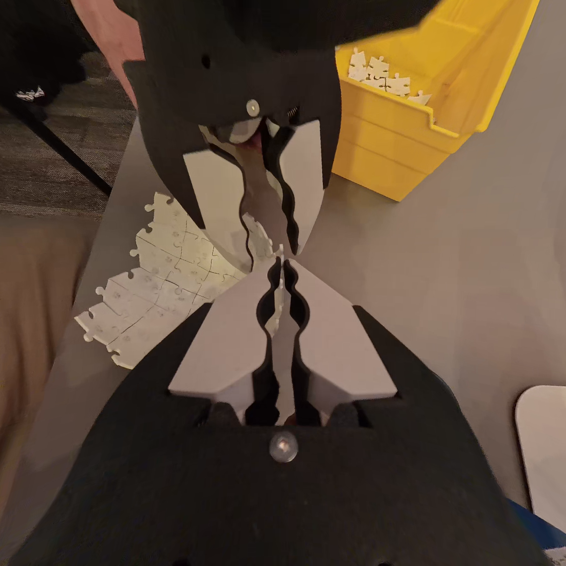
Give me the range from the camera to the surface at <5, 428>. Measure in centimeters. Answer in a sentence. In this image, the depth of the surface at <5, 428> is roughly 20.0 centimeters.
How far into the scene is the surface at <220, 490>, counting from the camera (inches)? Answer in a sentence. Looking through the camera, the surface at <220, 490> is about 1.7 inches away.
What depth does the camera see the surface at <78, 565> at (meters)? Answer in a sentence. The surface at <78, 565> appears at a camera distance of 0.036 meters.
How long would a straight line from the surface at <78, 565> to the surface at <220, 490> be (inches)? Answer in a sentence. As the crow flies, the surface at <78, 565> to the surface at <220, 490> is 0.8 inches.
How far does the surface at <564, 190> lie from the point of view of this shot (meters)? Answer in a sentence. The surface at <564, 190> lies at roughly 0.260 meters from the camera.
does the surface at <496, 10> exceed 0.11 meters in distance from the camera yes
